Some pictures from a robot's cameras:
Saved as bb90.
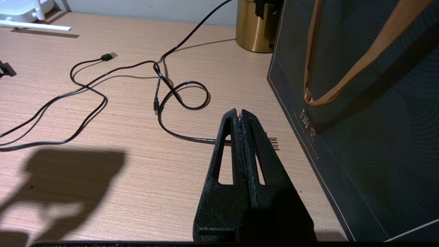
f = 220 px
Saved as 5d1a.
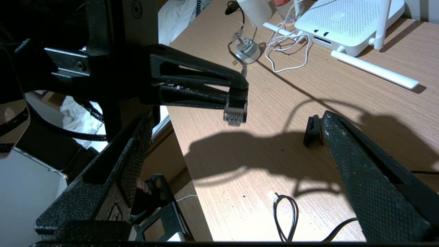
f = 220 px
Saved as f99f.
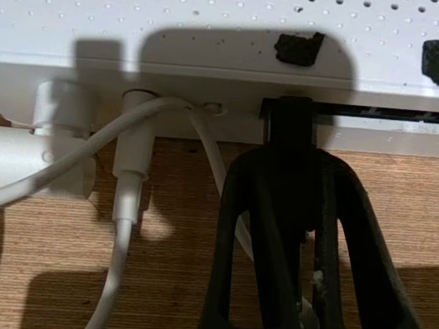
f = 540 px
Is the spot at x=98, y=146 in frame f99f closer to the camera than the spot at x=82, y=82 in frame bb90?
yep

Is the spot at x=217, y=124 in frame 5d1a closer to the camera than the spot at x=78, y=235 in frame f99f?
nope

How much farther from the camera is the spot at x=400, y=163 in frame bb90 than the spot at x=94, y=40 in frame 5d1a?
1.7 in

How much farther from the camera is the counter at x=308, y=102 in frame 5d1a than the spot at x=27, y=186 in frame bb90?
6.3 in

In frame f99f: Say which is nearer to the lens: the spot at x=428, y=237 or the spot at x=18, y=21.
the spot at x=18, y=21

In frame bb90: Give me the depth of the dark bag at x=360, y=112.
about 8.9 in

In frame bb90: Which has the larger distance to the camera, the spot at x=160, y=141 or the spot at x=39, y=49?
the spot at x=39, y=49

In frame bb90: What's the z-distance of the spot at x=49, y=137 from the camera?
about 13.5 in

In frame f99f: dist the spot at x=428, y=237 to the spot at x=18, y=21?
about 4.4 in

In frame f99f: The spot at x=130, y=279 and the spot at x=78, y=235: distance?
about 0.7 in

